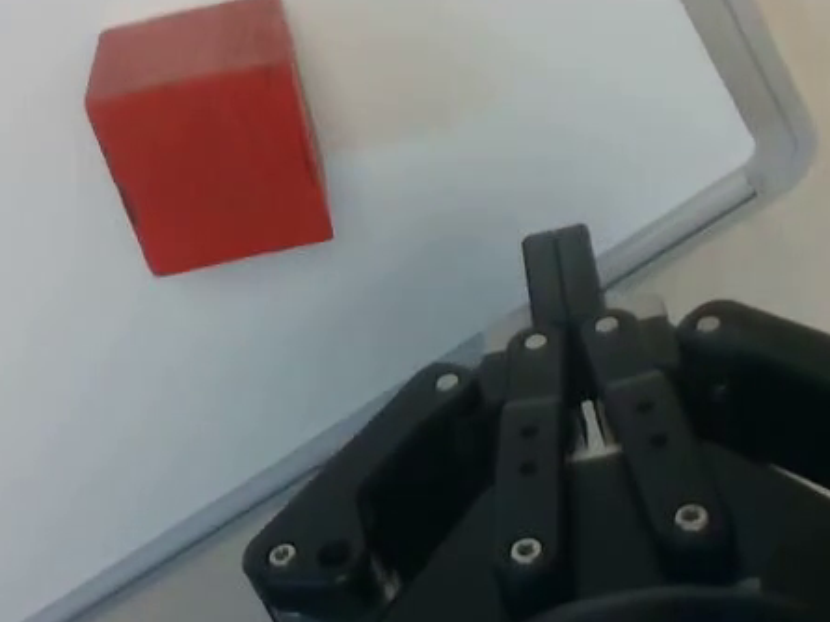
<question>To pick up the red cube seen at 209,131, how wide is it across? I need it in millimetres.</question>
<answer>~50 mm.</answer>
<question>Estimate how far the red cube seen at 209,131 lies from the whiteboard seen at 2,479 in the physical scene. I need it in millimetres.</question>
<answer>~179 mm.</answer>
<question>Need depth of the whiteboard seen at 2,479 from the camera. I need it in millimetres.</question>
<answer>~396 mm.</answer>
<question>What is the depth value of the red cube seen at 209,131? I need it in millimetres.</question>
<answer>~273 mm.</answer>
